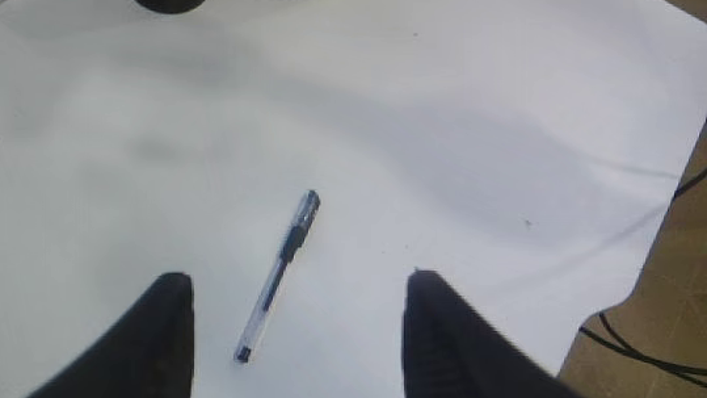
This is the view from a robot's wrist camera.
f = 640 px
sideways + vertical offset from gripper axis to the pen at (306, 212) right 1 cm and down 16 cm
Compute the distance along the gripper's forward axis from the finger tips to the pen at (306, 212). 37 cm
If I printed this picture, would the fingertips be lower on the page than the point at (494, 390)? no
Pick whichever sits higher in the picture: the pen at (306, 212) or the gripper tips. the pen at (306, 212)
